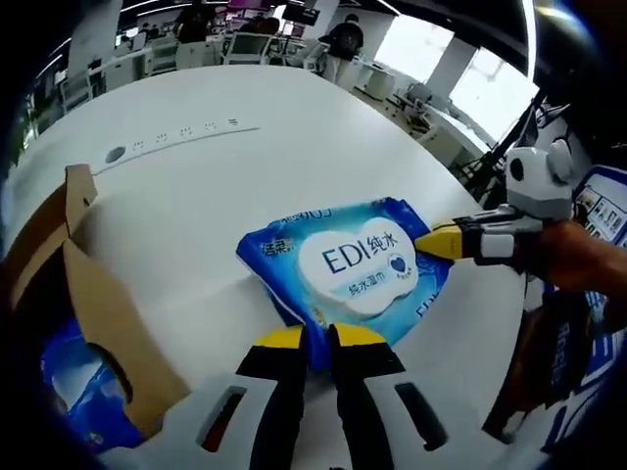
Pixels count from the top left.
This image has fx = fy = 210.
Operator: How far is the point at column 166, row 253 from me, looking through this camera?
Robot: ~148 millimeters
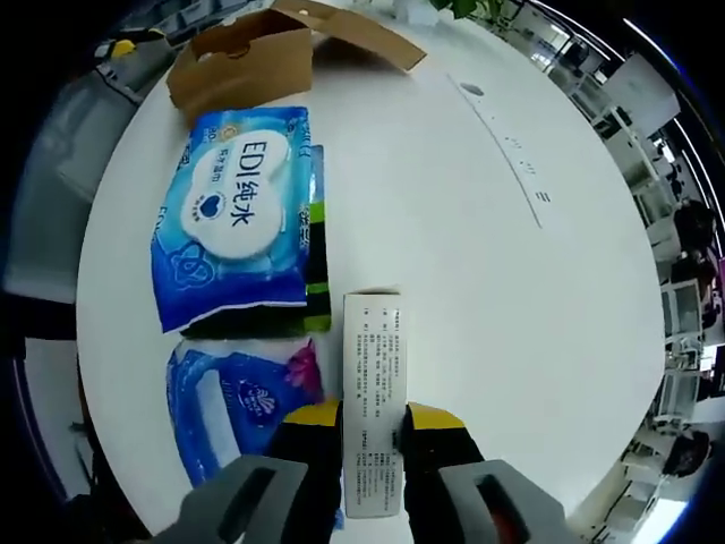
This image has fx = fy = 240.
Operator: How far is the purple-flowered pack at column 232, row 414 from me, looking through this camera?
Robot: ~86 millimeters
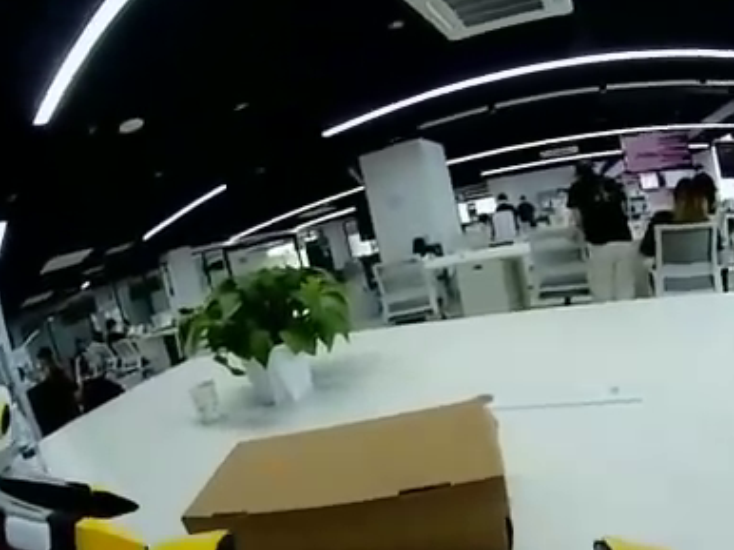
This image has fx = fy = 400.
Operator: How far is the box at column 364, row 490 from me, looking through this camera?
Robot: ~287 millimeters
